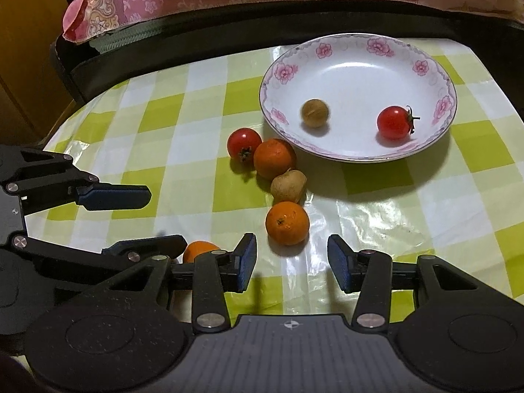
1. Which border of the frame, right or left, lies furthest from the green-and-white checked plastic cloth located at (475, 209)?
left
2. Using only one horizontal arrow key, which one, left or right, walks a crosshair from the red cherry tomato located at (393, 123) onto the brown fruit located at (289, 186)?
left
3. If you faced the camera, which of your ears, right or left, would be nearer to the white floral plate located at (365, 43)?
left
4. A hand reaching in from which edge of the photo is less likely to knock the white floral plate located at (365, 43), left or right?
left
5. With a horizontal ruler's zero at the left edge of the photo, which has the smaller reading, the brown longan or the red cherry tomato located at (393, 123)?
the brown longan
